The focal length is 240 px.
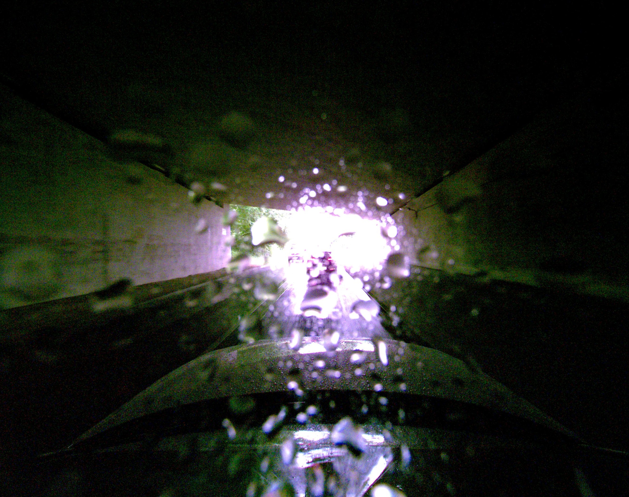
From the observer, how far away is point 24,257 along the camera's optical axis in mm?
5898

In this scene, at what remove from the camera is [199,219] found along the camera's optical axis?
14527mm

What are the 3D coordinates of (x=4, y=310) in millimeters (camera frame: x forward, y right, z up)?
(5480, -7311, -1446)

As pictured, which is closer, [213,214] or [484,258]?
[484,258]

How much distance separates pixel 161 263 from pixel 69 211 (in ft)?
14.4

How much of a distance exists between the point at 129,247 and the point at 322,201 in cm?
1234

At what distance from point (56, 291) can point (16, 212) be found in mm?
2227

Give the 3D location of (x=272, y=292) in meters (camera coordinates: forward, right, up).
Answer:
(8.29, -1.63, -1.58)

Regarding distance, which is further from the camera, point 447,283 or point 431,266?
point 431,266

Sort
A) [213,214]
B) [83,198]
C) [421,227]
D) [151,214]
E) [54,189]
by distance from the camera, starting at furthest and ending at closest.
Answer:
1. [213,214]
2. [421,227]
3. [151,214]
4. [83,198]
5. [54,189]

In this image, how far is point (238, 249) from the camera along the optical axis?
86.8 feet

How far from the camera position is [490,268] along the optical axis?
908cm

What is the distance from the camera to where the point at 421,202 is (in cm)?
1510

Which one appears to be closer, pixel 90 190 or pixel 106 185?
pixel 90 190

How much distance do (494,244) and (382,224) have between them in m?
16.0

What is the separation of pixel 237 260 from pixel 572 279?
71.8 feet

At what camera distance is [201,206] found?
14803 mm

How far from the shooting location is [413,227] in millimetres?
16452

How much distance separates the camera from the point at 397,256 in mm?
20347

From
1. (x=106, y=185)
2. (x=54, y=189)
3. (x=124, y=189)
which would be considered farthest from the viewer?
(x=124, y=189)

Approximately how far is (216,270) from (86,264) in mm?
8555

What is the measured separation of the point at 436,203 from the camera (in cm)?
1318

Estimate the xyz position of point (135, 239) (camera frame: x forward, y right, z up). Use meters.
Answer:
(9.51, -7.41, 0.30)
